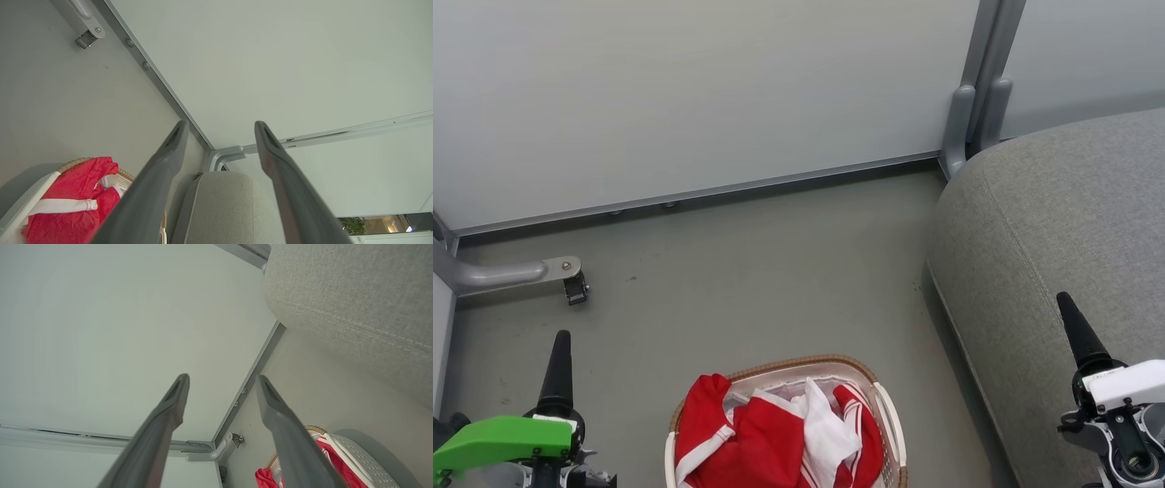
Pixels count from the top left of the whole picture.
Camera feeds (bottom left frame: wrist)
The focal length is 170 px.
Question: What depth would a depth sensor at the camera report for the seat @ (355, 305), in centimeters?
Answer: Estimated at 16.6cm.

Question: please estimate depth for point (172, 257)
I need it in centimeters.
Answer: It's about 52.5cm away.

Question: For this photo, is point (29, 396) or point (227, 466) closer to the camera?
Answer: Point (29, 396), I think.

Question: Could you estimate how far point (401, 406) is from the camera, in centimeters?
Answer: Its depth is about 34.2cm.

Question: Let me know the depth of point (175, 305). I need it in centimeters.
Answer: Point (175, 305) sits about 59.8cm away.

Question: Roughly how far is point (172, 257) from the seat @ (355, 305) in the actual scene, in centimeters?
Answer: Straight line: 53.9cm.

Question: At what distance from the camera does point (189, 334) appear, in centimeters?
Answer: Point (189, 334) sits about 66.2cm away.

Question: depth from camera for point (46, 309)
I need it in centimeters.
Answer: 51.5cm from the camera.

